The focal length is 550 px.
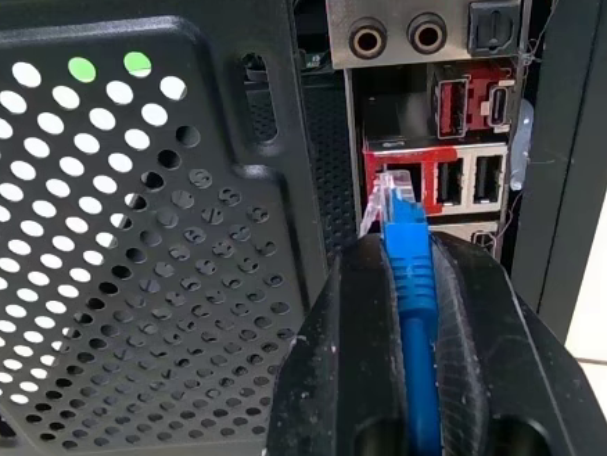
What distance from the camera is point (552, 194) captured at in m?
0.114

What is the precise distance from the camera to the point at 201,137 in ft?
0.365

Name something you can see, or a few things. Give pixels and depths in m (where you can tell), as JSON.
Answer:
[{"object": "port", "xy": [385, 161], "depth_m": 0.119}, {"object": "blue ethernet cable", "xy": [409, 287]}]

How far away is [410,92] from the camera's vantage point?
0.401ft

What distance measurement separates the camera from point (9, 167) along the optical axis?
0.387ft

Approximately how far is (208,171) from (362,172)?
0.035 metres

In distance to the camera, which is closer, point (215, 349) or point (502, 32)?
point (502, 32)

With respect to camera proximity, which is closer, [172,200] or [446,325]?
[446,325]

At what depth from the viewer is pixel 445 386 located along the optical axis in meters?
0.072

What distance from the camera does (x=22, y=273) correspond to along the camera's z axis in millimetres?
138

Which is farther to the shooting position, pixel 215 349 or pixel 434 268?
pixel 215 349

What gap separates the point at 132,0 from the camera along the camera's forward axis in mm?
95

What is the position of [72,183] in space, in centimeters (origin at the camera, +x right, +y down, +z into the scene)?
(-4.9, -1.0, 12.0)

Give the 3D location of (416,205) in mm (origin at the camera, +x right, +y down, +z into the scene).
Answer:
(21, -4, 100)

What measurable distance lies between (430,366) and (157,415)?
0.124m

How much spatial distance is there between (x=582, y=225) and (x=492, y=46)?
47 millimetres

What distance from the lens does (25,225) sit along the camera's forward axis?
128 millimetres
